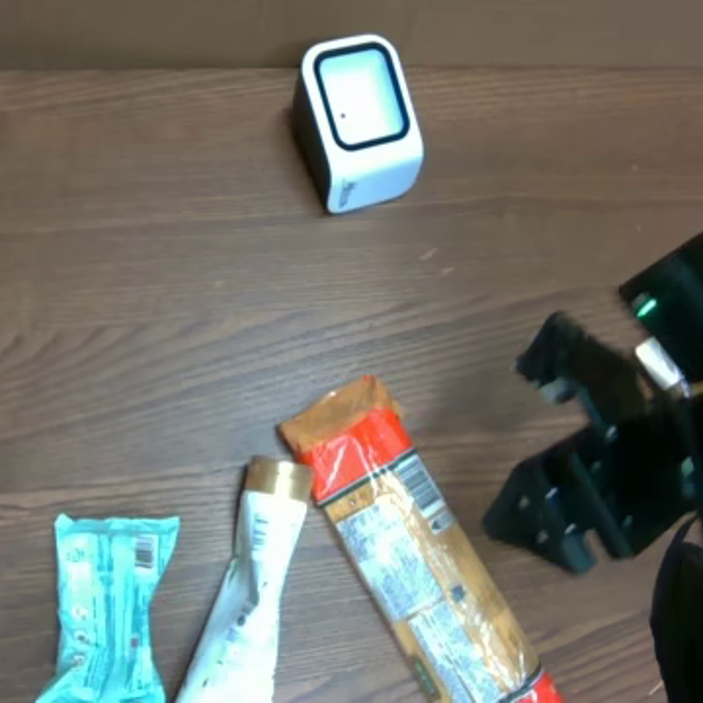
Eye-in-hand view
- gripper approach distance the packet @ (231,674) (cm): 22
- the package @ (469,653) left/right from fingers (cm; positive means right): 12
- the packet @ (231,674) left/right from fingers (cm; positive means right): -5
- fingertip plane to the package @ (469,653) (cm): 24
